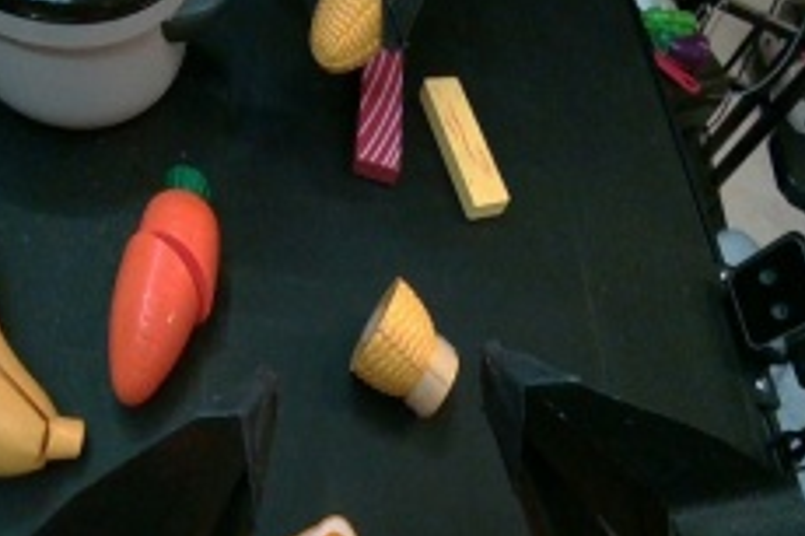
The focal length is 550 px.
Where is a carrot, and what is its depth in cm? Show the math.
Pixel: (166, 278)
Edge pixels: (117, 275), (212, 299)
Size in the image = √((212 - 117)² + (299 - 275)²) = 98 px
Real size ≈ 3.6 cm
Depth = focal length × real size / size in the image = 550 × 3.6 / 98 = 20.2 cm
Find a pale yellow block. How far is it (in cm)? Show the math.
Pixel: (474, 173)
Edge pixels: (443, 154), (485, 136)
Size in the image = √((485 - 443)² + (154 - 136)²) = 46 px
Real size ≈ 2.7 cm
Depth = focal length × real size / size in the image = 550 × 2.7 / 46 = 32.3 cm
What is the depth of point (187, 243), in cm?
21.7
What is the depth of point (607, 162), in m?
0.359
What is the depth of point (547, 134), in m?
0.353
